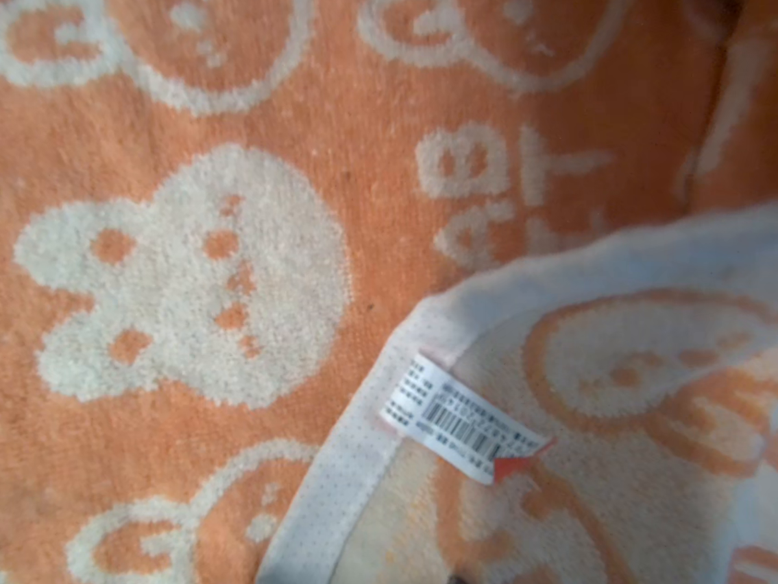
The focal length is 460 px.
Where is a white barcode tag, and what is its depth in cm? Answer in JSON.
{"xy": [432, 408], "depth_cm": 10.4}
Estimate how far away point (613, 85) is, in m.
0.109
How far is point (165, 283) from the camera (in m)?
0.095
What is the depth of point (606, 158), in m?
0.110
